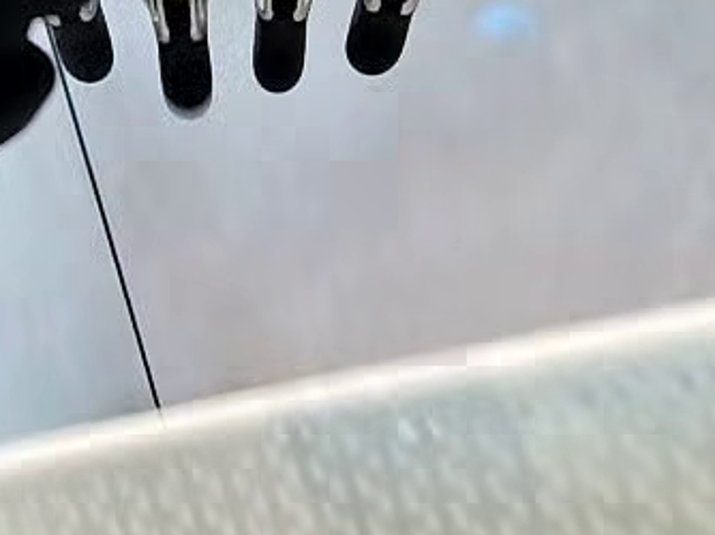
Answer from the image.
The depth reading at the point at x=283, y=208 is 56.4cm.
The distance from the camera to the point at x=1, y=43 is 5.3cm.
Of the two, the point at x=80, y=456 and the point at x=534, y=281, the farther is the point at x=534, y=281.
